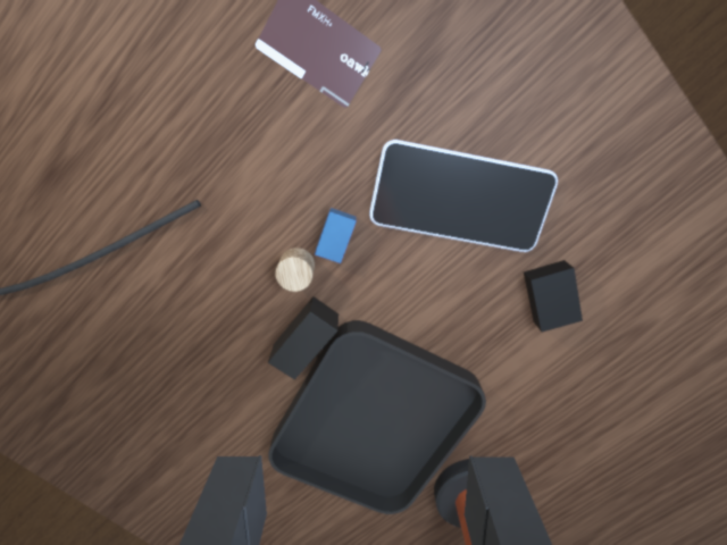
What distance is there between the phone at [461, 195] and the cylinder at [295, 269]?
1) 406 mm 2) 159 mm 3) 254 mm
2
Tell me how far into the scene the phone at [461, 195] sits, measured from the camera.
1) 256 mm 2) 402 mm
2
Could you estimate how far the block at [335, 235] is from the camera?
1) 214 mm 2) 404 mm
2
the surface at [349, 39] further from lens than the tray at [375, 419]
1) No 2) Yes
1
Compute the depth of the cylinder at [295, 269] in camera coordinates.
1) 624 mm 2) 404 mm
2
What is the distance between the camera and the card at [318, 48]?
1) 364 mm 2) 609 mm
1
